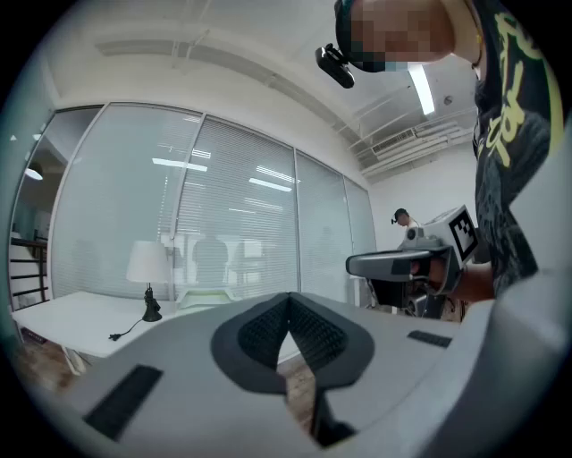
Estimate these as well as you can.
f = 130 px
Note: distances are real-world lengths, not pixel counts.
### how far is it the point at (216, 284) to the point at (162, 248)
388mm

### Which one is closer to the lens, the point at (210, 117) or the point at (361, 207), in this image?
the point at (210, 117)

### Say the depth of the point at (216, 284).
748mm

